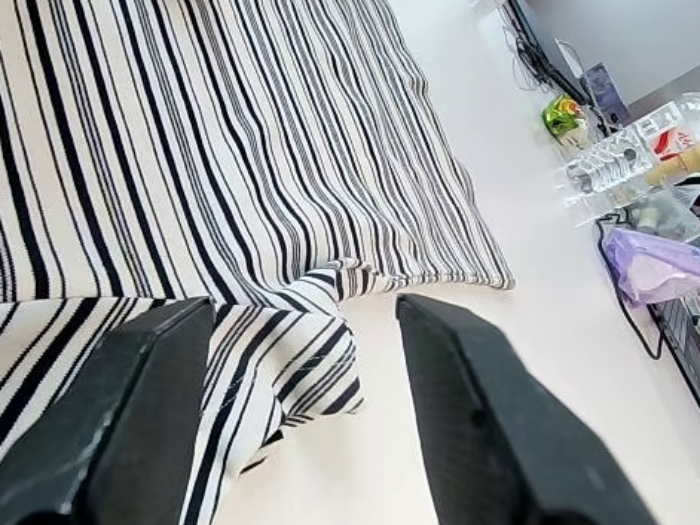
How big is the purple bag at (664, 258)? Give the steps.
Actual size ≈ 11.8 cm
Endpoints: (615, 270), (699, 250)
Size in the image = √((699 - 615)² + (270 - 250)²) = 86 px
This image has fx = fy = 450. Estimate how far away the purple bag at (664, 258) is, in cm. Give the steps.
Depth = focal length · actual size / size in the image = 450 · 11.8 / 86 = 61.7 cm
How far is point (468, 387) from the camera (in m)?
0.065
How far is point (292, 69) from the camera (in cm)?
26.0
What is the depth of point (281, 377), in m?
0.158
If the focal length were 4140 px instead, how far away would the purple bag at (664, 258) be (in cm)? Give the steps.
Depth = focal length · actual size / size in the image = 4140 · 11.8 / 86 = 568.0 cm
